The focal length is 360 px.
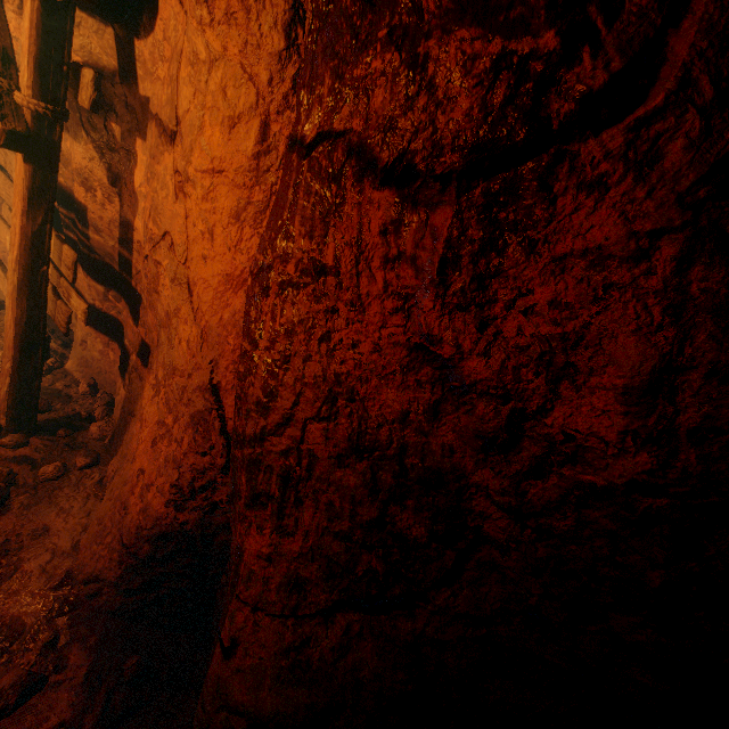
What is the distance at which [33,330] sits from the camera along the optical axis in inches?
125

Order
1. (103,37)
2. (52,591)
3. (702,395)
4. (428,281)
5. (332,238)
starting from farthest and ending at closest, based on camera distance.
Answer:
(103,37) > (52,591) > (332,238) > (428,281) > (702,395)

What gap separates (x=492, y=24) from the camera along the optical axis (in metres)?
1.04

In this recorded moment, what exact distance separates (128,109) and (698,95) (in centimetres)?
375

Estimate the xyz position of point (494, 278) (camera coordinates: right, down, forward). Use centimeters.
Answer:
(43, -28, 120)

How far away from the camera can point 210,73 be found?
2.00 metres

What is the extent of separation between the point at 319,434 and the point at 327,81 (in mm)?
1552

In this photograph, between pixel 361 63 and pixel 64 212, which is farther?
pixel 64 212

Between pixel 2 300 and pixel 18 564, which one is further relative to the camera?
pixel 2 300

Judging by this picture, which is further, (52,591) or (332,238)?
(52,591)

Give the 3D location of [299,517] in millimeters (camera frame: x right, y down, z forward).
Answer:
(-324, 759, 1805)

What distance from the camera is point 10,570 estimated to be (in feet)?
8.89

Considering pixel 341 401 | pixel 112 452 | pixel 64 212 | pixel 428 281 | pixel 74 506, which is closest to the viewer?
pixel 428 281

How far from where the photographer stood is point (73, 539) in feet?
9.55

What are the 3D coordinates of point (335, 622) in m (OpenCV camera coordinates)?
(-0.14, 1.24, 1.75)

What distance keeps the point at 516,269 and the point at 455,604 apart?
54.2 inches

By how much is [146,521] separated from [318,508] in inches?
60.2

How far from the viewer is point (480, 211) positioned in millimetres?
1163

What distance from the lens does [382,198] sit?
1.36m

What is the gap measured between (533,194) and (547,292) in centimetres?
29

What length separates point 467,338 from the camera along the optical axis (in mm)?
1306

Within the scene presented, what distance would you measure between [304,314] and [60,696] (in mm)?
2745

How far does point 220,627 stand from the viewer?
6.63 ft
